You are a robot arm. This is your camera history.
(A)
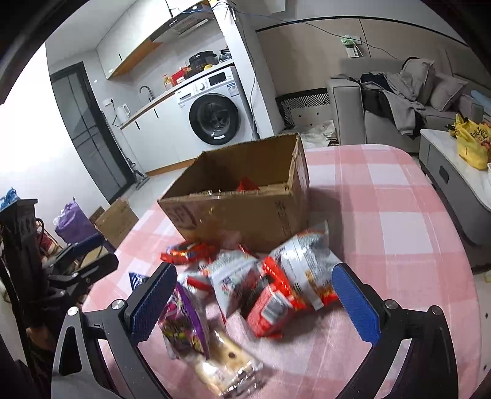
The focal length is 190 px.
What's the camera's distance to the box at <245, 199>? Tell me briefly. 22.6 centimeters or so.
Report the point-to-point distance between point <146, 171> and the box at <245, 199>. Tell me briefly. Straight line: 322.4 centimeters.
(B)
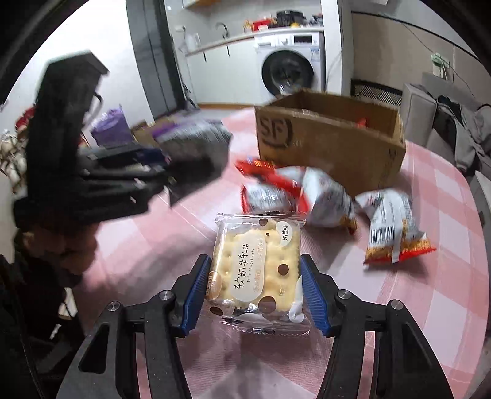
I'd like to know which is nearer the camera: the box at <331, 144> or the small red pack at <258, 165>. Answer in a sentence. It's the box.
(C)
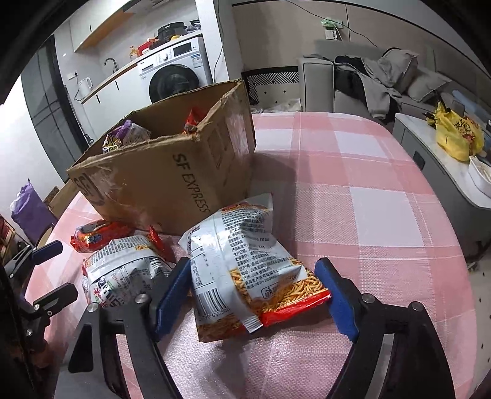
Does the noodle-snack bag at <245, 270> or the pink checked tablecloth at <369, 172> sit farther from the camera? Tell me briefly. The pink checked tablecloth, by depth.
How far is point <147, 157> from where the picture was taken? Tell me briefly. Approximately 12.1 centimeters.
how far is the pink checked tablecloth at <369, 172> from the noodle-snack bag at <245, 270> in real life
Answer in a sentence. The distance is about 23.8 centimeters.
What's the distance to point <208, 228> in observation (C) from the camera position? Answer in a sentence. That's 12.8 centimeters.
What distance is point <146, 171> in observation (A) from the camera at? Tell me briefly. 278.8 centimeters from the camera.
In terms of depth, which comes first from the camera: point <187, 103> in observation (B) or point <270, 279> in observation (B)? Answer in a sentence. The nearer one is point <270, 279> in observation (B).
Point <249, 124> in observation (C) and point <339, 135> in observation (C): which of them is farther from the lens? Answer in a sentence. I'd go with point <339, 135> in observation (C).
